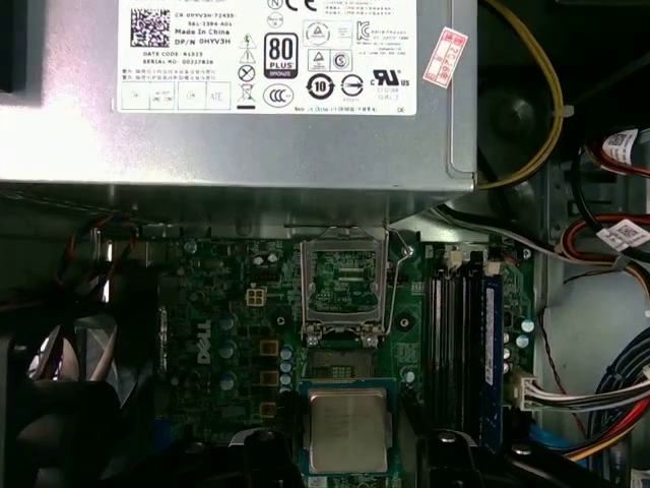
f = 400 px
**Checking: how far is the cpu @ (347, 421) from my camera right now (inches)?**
5.9 inches

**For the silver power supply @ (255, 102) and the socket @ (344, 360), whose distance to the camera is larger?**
the socket

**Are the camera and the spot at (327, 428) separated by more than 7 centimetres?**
yep

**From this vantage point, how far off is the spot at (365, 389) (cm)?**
15.2 centimetres

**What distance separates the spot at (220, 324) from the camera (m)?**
0.244 metres

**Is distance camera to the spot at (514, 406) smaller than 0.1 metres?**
nope

